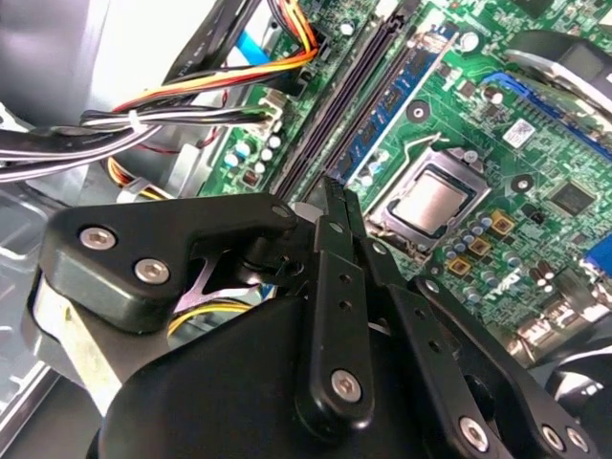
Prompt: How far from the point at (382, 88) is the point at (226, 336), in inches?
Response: 6.3 inches

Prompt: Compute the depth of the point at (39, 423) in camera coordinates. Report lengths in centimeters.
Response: 20.1 centimeters

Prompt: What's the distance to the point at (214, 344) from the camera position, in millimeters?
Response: 69 millimeters

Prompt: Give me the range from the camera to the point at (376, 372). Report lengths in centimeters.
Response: 8.1 centimeters

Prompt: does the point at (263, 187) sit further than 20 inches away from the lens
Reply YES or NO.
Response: NO

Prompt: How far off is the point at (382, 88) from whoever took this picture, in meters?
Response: 0.191 meters

